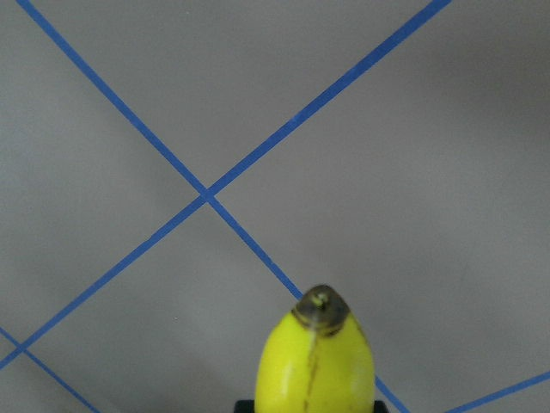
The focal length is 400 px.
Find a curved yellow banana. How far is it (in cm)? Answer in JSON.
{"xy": [315, 369], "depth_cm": 14.1}
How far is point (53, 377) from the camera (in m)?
0.585
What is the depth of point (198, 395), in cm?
54.7
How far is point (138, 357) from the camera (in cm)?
53.7
